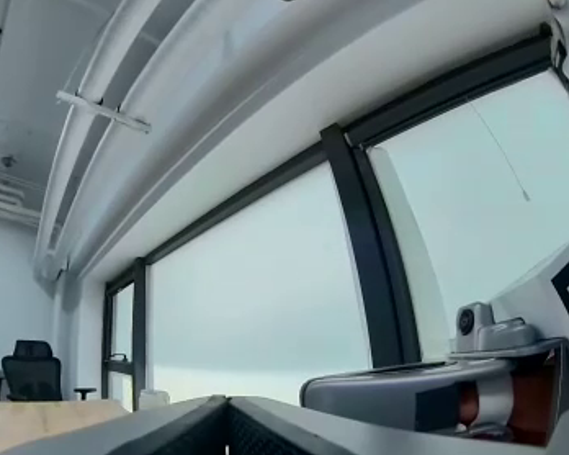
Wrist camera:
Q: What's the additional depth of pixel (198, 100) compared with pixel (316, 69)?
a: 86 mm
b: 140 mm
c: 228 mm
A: c
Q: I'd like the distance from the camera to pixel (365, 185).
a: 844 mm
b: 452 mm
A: a
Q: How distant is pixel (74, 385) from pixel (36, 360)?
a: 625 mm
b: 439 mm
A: a
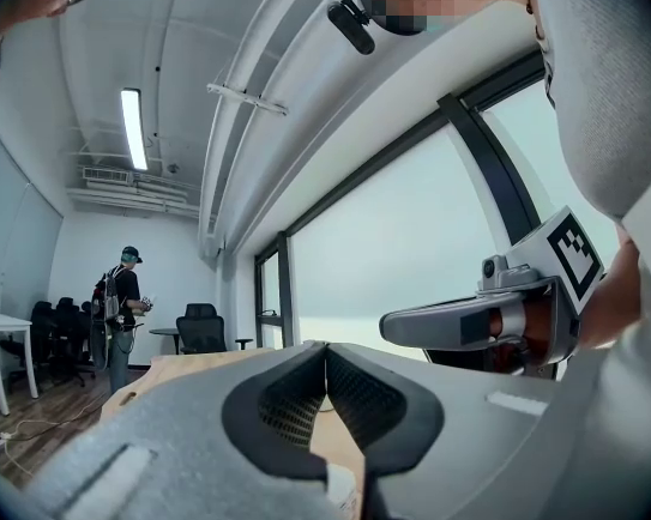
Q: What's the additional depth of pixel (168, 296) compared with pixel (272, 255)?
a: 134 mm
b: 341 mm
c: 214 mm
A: b
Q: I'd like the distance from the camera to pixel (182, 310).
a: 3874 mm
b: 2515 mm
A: b
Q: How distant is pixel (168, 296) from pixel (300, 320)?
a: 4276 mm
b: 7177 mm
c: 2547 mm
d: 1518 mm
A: c
